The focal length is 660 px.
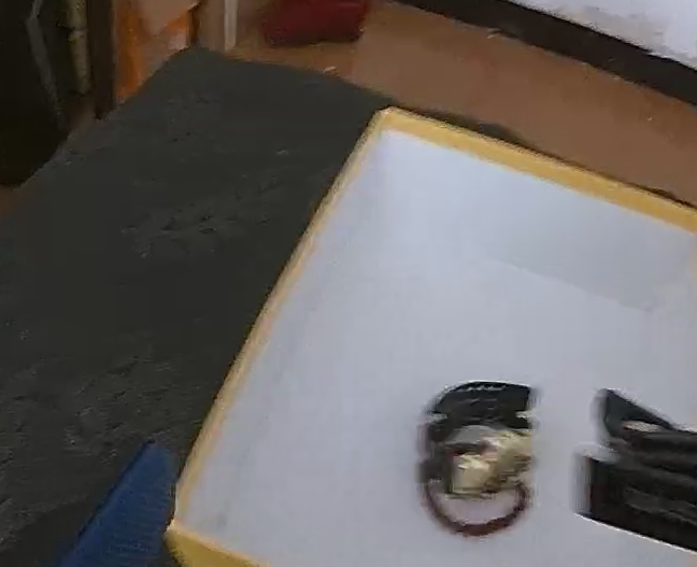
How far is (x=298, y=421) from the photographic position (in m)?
0.400

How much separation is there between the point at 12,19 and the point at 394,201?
32.04 inches

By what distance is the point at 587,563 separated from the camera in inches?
13.83

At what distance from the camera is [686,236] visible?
0.412 metres

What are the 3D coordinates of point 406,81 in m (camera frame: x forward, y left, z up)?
(1.458, -0.126, 0.462)

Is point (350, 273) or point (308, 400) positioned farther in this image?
point (350, 273)

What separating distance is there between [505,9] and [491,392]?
4.814 ft

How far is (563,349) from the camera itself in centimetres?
45.3

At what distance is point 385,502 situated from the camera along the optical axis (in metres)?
0.371

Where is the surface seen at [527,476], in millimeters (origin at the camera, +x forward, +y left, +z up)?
(387, -108, -121)

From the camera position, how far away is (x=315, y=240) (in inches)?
15.02

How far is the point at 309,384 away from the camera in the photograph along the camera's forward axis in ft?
1.367

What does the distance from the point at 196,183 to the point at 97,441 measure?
23.4 centimetres

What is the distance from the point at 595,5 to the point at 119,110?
4.464 ft

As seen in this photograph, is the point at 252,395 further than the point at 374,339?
No

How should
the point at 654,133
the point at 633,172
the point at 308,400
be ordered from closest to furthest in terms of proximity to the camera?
the point at 308,400 → the point at 633,172 → the point at 654,133

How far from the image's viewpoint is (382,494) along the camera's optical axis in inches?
14.71
